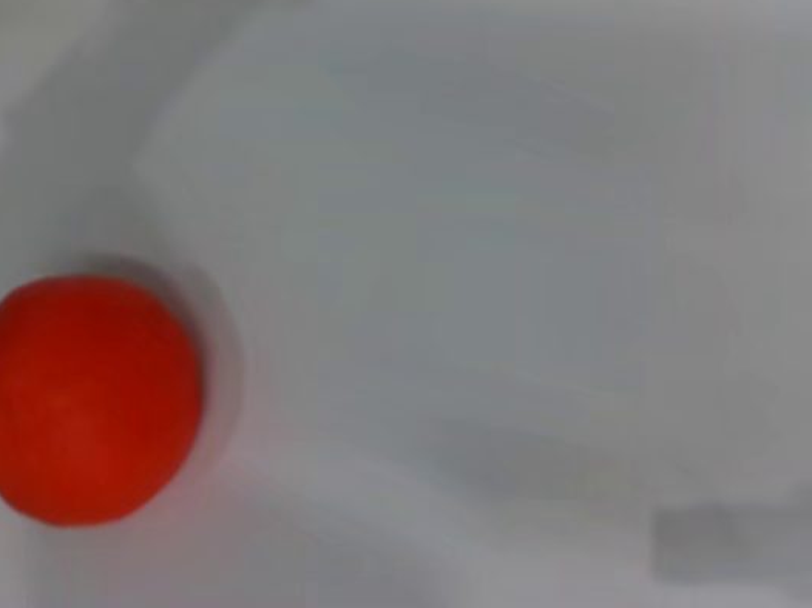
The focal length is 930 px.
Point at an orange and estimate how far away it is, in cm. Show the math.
Position in the image: (79, 377)
Edges: (80, 276), (80, 523)
Size in pixels = 523 − 276 = 247 px
Physical size ≈ 7.8 cm
Depth = focal length × physical size / size in pixels = 930 × 7.8 / 247 = 29.4 cm
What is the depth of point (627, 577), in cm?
24.3
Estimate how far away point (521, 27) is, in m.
0.29
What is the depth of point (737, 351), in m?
0.24
